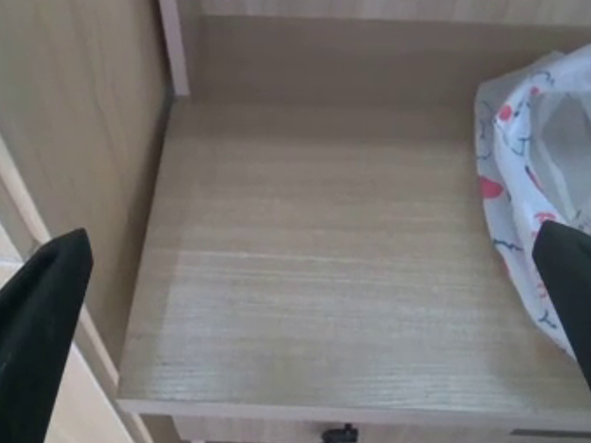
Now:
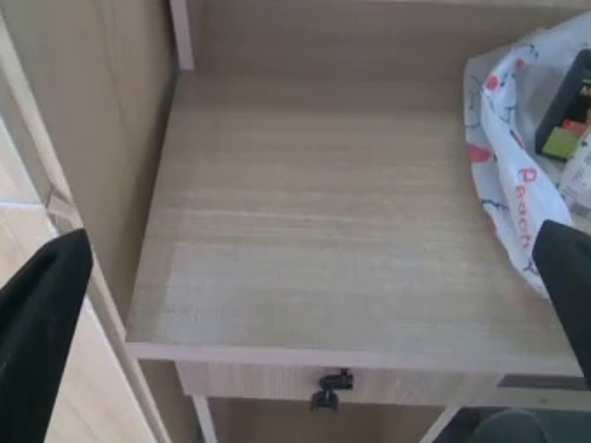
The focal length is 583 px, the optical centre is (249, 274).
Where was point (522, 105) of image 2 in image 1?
[536, 133]
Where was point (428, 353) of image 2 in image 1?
[438, 410]
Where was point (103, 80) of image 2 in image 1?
[91, 120]
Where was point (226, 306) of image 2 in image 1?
[223, 358]
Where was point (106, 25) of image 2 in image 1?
[94, 61]
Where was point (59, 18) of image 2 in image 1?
[40, 63]
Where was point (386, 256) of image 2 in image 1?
[393, 301]
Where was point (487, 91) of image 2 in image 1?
[500, 121]
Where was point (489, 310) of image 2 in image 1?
[502, 361]
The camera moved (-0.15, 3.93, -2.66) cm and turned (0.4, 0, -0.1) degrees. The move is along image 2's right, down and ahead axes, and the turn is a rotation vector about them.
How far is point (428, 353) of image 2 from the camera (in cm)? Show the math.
In image 1: (438, 410)
Lens distortion: small
Corrected for the turn = (438, 410) rotated by (-0.4, 0, 0.1) degrees = (438, 415)
Parallax in y = 415 − 353 = 62 px
Pixels from centre = 415 − 274 = 141 px
Depth = (focal length × move down − pixels from centre × move ahead) ÷ parallax = (583 × 3.93 − 141 × (-2.66)) ÷ 62 = (2291.19 − (-375.06)) ÷ 62 = 2666.25 ÷ 62 = 43.0 cm
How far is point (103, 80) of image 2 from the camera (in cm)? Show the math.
In image 1: (91, 120)
Lens distortion: small
Corrected for the turn = (91, 120) rotated by (-0.4, 0, 0.1) degrees = (92, 124)
Parallax in y = 124 − 80 = 44 px
Pixels from centre = 124 − 274 = -150 px
Depth = (focal length × move down − pixels from centre × move ahead) ÷ parallax = (583 × 3.93 − (-150) × (-2.66)) ÷ 44 = (2291.19 − 399) ÷ 44 = 1892.19 ÷ 44 = 43.0 cm
